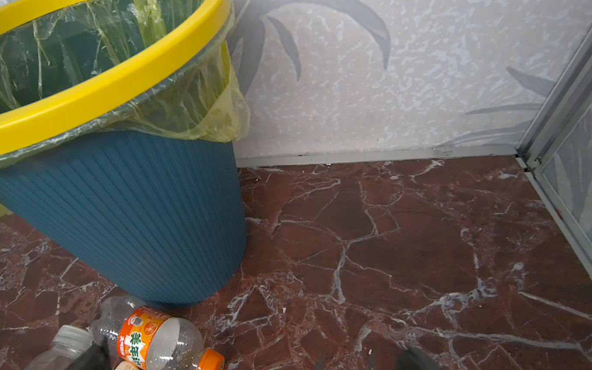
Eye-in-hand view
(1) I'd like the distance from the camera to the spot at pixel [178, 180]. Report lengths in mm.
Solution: 221 mm.
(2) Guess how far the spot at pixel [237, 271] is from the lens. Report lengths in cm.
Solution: 39.4 cm.
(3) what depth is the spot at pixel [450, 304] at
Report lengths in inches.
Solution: 14.3 in.
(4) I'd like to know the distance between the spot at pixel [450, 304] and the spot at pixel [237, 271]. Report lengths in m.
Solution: 0.257 m.
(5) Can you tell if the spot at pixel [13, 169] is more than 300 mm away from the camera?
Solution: No.
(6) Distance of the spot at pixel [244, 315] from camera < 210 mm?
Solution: No.
